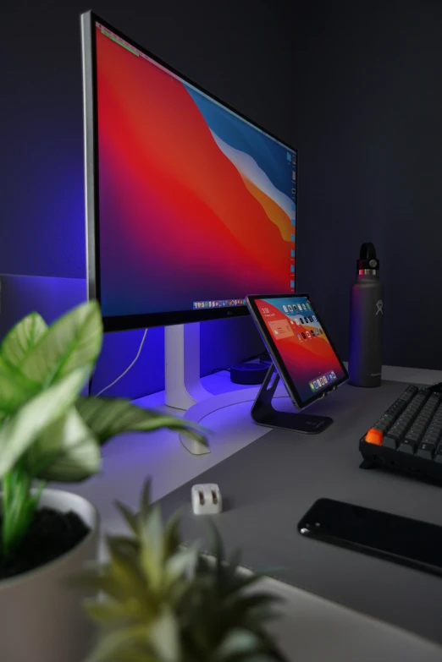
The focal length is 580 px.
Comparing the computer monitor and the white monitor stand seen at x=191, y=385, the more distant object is the white monitor stand.
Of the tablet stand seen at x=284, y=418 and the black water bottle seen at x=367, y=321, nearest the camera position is the tablet stand.
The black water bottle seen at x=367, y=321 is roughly 61 mm across.
